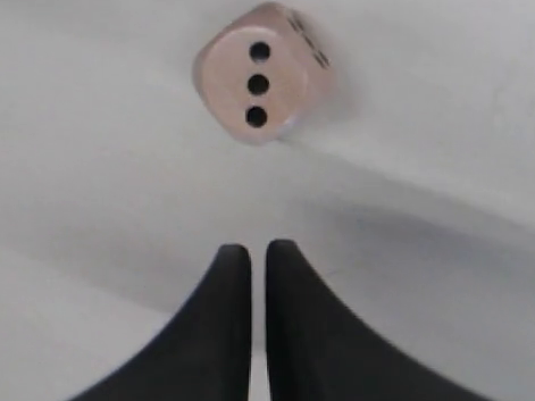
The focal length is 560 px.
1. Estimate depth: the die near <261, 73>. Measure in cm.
13.9
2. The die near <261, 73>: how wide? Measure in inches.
1.2
